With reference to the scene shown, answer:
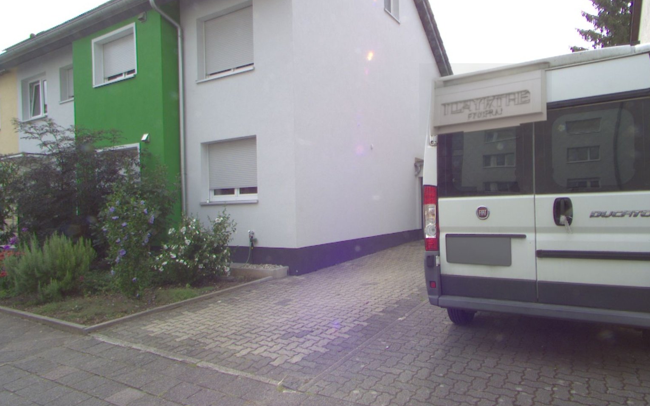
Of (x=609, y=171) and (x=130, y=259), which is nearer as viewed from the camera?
(x=609, y=171)

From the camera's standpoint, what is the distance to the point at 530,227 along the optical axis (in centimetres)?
346

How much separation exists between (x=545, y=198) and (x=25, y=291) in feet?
23.6

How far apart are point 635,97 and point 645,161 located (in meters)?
0.47

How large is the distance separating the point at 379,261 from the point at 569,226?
6.52m

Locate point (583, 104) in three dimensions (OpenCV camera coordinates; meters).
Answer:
(2.05, -0.75, 3.24)

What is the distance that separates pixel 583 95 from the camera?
327 centimetres

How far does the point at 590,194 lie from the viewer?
3.18 metres

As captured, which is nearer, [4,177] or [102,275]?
[102,275]

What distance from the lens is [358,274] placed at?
8.08m

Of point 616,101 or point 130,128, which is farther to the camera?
point 130,128

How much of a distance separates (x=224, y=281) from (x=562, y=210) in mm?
5863

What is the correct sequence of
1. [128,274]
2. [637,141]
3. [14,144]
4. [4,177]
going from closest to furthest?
1. [637,141]
2. [128,274]
3. [4,177]
4. [14,144]

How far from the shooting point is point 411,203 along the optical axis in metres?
13.0

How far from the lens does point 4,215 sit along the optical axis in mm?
9121

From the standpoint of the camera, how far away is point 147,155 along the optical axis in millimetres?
9635

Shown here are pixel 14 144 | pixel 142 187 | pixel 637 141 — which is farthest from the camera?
pixel 14 144

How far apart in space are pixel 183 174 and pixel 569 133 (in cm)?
815

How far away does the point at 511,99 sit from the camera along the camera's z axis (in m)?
3.58

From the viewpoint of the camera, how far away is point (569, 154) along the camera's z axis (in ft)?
10.7

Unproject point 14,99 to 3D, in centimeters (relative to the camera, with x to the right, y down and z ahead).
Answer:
(-1036, -333, 1446)

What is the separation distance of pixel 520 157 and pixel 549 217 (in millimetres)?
533

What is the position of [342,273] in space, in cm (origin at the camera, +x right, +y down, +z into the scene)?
(36, 135, 827)
